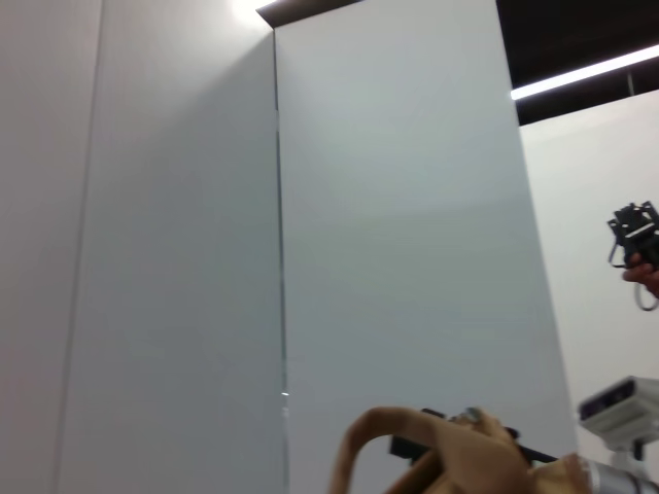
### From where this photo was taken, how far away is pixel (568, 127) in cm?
329.2 cm

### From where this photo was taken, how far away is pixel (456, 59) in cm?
103.9 cm

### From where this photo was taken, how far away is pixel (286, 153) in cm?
112.6 cm

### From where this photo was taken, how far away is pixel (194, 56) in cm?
96.3 cm

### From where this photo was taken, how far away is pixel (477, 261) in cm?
93.4 cm

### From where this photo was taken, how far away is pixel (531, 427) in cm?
84.3 cm

